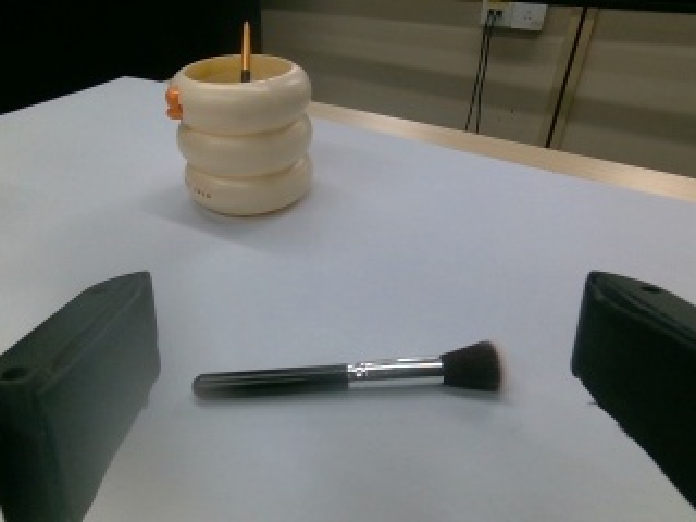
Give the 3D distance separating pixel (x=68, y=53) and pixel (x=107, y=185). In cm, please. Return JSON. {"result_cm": 72.1}
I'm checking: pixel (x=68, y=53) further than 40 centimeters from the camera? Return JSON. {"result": true}
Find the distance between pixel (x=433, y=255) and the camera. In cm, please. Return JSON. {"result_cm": 32.2}
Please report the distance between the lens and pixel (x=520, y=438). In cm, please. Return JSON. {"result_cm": 21.2}
